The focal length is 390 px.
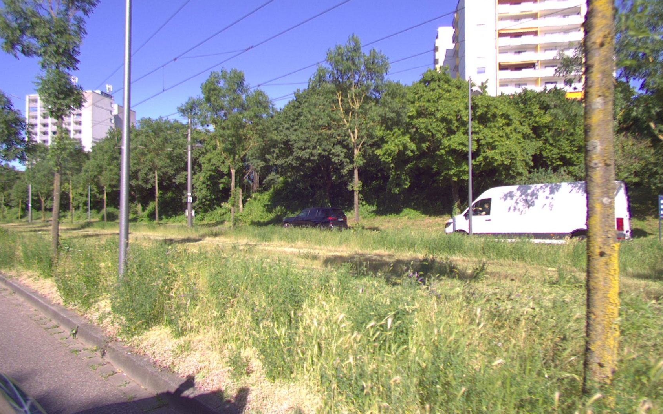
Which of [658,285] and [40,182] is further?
[40,182]

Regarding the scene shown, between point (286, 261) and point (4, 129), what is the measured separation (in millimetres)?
13906

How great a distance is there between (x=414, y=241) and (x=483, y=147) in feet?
66.3

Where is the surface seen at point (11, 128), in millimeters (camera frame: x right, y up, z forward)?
(-12832, 3043, 15615)

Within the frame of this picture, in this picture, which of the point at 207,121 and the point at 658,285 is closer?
the point at 658,285

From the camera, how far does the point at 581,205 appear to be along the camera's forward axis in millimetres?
13998

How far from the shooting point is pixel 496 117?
103 feet

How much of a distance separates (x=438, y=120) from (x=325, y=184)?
14.7 metres

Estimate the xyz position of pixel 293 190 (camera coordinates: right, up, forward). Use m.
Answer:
(-4.23, 1.79, 44.08)

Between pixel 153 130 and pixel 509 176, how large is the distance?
2581cm

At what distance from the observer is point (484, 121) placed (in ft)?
88.9

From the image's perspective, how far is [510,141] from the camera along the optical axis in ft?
78.6

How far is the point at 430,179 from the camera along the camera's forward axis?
35.1m

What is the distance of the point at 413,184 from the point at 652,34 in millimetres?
34533

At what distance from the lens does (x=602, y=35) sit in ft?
6.59

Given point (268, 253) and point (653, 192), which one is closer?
point (268, 253)

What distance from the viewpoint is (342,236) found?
48.3 feet

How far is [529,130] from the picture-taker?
2668 cm

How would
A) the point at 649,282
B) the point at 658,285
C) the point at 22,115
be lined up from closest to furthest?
the point at 658,285 → the point at 649,282 → the point at 22,115

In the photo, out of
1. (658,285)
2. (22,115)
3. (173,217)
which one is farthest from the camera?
(173,217)

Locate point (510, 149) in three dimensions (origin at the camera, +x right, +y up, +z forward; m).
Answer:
(10.84, 3.41, 23.78)

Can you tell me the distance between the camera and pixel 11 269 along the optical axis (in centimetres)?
863

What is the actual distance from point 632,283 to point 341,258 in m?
5.76
